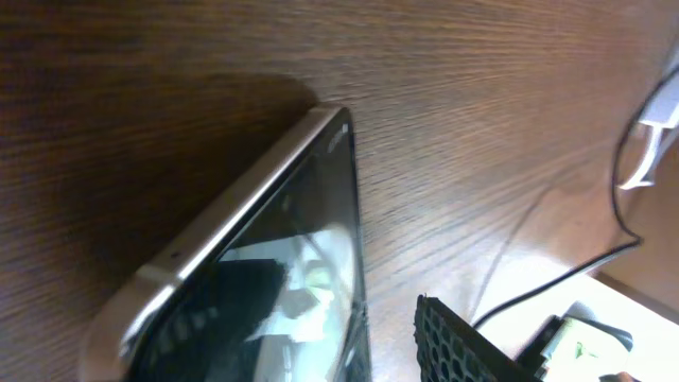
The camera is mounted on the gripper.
[request] Estimate depth: the point at (x=563, y=55). (Unit: inches)
[reply] About 7.0 in from the camera.
[request] Estimate depth: the point at (x=384, y=129). (Unit: inches)
[reply] About 4.3 in from the camera.
[request] Estimate depth: the point at (x=423, y=309). (Unit: inches)
[reply] About 3.7 in from the camera.
